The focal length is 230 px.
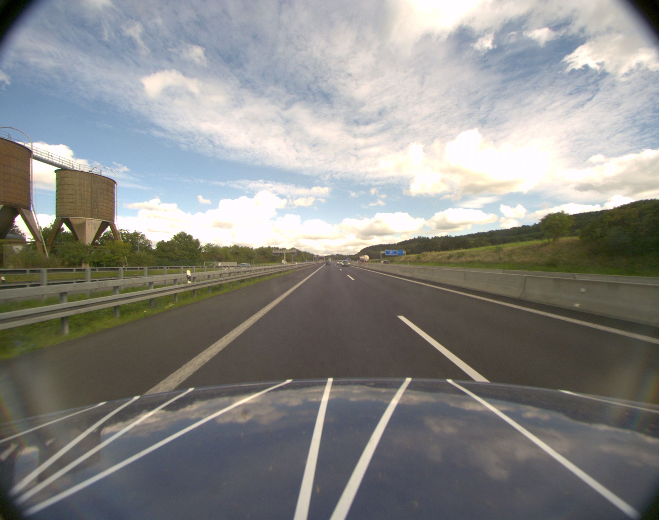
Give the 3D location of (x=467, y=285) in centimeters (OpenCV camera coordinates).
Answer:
(648, 109, 1094)

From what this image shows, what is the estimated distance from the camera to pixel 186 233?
74251 mm

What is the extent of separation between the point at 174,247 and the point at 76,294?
7366 cm

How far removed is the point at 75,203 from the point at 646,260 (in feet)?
215

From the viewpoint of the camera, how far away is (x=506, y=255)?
35.8 meters

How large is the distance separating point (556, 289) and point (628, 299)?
1.65 metres

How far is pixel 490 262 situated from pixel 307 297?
38.1 m

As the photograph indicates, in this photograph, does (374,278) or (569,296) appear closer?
(569,296)

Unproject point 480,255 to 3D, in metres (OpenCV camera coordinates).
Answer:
(27.29, -1.28, 42.22)

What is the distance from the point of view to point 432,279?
48.0 feet

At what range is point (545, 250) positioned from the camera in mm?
30368

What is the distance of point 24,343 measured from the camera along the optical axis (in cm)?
507

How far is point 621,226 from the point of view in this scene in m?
21.8

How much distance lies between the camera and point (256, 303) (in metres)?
9.40

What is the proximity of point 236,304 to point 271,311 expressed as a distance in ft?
7.26

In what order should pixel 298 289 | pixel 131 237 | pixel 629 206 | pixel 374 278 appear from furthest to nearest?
pixel 131 237 > pixel 629 206 > pixel 374 278 > pixel 298 289

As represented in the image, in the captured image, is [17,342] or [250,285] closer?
[17,342]

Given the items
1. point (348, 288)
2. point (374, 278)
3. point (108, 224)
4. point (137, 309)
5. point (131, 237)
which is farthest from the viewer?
point (131, 237)

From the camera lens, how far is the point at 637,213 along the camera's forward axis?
21191 mm

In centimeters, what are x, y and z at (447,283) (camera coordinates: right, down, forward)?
(640, 118, 1272)

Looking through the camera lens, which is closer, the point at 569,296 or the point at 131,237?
the point at 569,296

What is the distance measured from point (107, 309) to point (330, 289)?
9.39 m

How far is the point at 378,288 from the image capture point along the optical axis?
13001 millimetres
